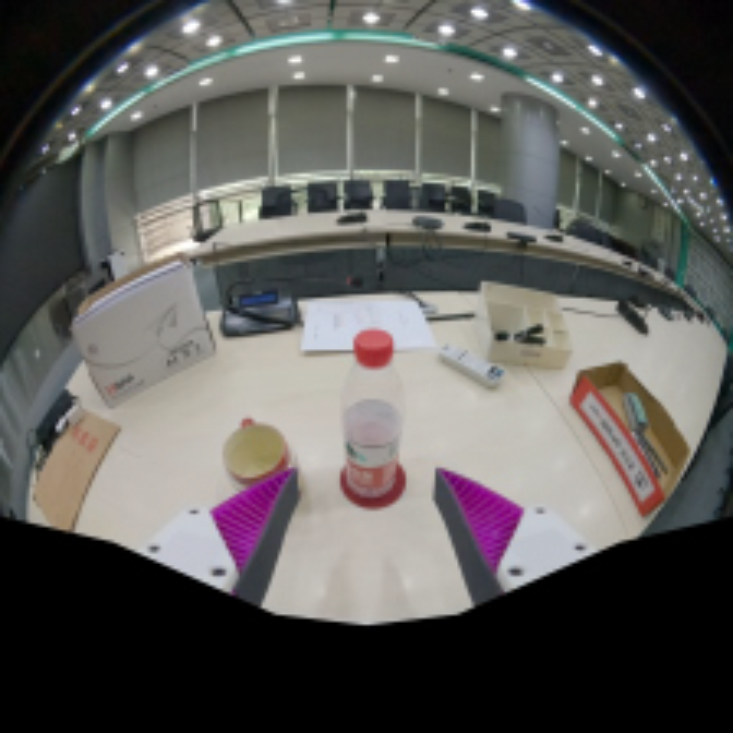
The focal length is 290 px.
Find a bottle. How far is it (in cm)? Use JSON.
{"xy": [371, 400], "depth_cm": 23.6}
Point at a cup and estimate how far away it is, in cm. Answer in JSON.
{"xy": [256, 453], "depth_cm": 32.2}
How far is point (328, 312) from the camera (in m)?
0.704
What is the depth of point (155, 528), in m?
0.266
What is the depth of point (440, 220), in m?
1.749
